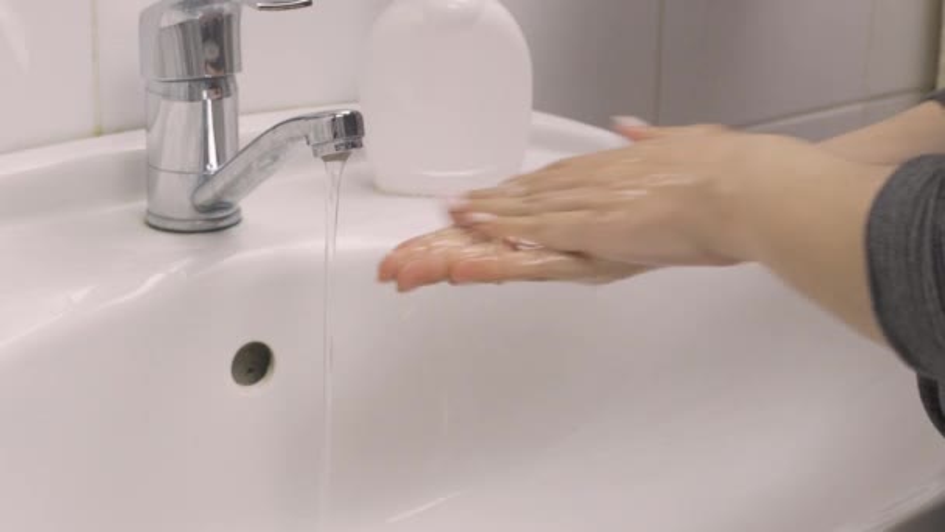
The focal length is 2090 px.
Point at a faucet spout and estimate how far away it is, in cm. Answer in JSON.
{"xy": [274, 154], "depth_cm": 106.6}
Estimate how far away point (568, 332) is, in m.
1.200
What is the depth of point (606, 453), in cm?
120.4
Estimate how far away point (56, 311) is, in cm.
100.9
